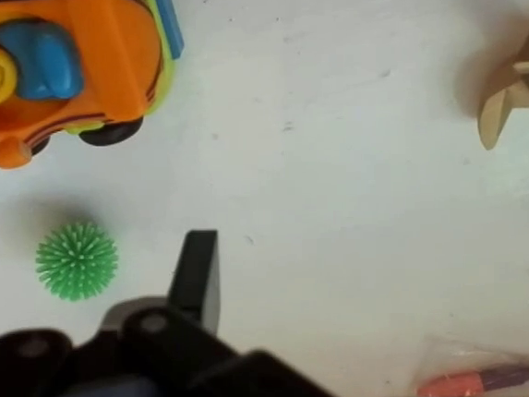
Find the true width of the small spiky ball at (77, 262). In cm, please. 4 centimeters
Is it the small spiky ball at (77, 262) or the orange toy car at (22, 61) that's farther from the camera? the small spiky ball
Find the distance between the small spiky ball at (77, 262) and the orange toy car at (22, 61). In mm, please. 111 millimeters
